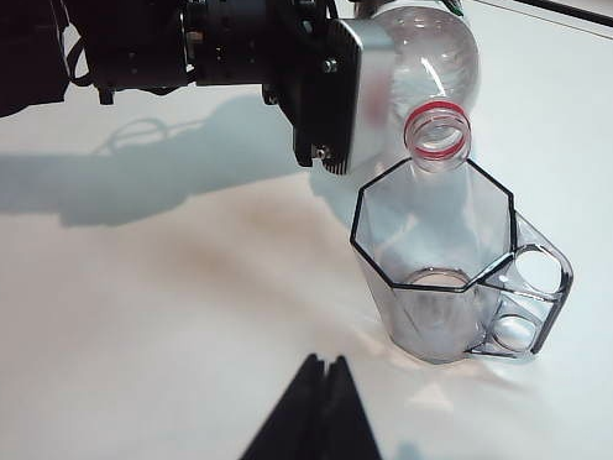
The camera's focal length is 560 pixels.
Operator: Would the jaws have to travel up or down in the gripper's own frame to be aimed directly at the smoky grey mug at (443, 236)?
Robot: down
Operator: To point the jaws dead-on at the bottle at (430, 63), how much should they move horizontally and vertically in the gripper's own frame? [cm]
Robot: right: 2.9, then down: 2.1
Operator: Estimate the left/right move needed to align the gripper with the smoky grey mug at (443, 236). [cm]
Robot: right: 4.2
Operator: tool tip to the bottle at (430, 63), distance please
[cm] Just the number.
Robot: 20.1
